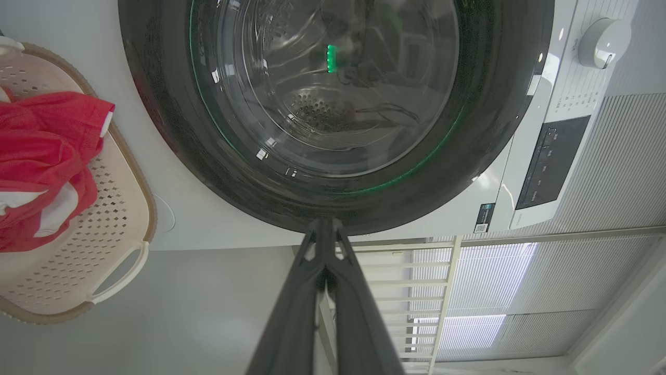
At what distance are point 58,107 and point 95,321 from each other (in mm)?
383

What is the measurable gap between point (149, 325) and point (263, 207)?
1.462 feet

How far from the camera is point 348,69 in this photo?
0.36 meters

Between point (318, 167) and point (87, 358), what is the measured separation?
535 millimetres

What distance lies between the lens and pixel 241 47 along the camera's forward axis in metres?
0.34

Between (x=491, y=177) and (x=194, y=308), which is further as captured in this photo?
(x=194, y=308)

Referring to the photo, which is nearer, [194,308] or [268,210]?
[268,210]

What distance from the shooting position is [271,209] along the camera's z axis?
0.42m

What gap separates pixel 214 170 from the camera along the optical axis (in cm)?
37.7

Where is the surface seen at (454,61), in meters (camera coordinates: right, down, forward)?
(0.152, -0.178, 0.318)

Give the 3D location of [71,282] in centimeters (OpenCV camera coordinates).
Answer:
(-37.1, 11.5, 33.4)

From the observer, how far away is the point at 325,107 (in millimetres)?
388

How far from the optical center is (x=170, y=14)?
0.27 meters

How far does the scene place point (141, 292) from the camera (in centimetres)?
55.5

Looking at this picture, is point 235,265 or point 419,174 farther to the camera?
point 235,265

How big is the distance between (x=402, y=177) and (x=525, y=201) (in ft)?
0.80

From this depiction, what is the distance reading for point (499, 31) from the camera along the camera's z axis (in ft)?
0.89

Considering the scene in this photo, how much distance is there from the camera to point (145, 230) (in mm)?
419

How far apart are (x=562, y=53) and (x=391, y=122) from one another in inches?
9.07

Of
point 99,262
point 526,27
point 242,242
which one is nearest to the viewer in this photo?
point 526,27

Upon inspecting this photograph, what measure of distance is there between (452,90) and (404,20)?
10.9cm

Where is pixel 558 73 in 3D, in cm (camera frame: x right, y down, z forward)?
(29.8, -17.0, 32.5)

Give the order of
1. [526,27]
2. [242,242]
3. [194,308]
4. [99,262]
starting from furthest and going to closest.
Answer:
[194,308] > [242,242] > [99,262] > [526,27]
